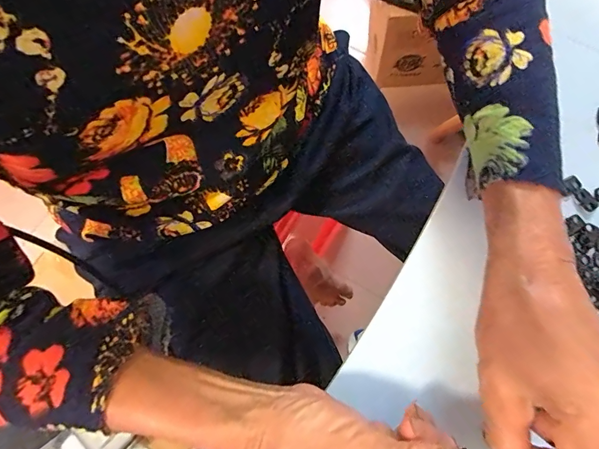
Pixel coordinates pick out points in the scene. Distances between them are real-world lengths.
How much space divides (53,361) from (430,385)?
0.807 ft

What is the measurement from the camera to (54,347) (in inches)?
10.18

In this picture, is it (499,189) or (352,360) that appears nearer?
(499,189)

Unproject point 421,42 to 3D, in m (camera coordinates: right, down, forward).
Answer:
(0.306, -0.454, 0.870)

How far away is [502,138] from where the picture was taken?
201mm

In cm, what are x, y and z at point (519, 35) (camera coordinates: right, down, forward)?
(13.1, -11.3, 20.1)

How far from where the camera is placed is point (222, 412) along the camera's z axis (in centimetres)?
23.2

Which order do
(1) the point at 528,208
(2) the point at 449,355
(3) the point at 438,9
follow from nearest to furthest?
(1) the point at 528,208
(3) the point at 438,9
(2) the point at 449,355

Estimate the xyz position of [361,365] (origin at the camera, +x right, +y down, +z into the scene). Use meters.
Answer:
(0.046, 0.099, 0.267)

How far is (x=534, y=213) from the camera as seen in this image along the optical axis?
185 millimetres

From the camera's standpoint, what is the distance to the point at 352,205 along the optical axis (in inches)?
18.49

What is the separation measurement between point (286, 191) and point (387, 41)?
67.4 centimetres

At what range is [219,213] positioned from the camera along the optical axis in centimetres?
37.2

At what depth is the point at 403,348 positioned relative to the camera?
270 millimetres

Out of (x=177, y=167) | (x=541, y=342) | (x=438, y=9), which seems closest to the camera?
(x=541, y=342)

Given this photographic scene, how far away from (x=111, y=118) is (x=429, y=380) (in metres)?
0.270

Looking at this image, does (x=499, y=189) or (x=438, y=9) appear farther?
(x=438, y=9)

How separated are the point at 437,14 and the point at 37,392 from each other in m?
0.350

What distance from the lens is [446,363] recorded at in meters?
0.266

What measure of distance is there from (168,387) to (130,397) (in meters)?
0.021

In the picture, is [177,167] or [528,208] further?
[177,167]

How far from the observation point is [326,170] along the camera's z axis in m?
0.456

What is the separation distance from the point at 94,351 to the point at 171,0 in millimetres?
222
